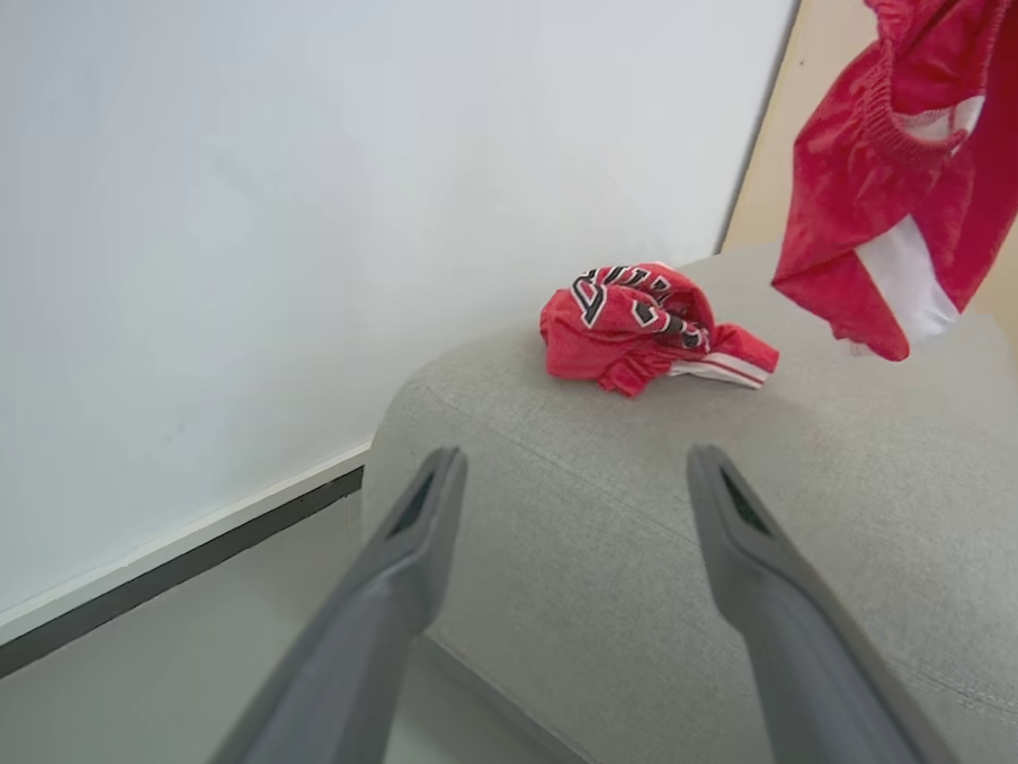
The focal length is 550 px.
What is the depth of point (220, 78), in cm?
44.4
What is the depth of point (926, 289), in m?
0.322
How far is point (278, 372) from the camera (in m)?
0.619
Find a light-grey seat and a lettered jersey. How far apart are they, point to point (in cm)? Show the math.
Light-grey seat: pixel (892, 516), depth: about 37.7 cm
Lettered jersey: pixel (630, 321), depth: about 40.9 cm
Difference in the image plane: about 22.6 cm
Depth difference = 40.9 - 37.7 = 3.2 cm
Total distance = sqrt(difference in the image plane^2 + depth difference^2) = sqrt(22.6^2 + 3.2^2) = 22.8 cm
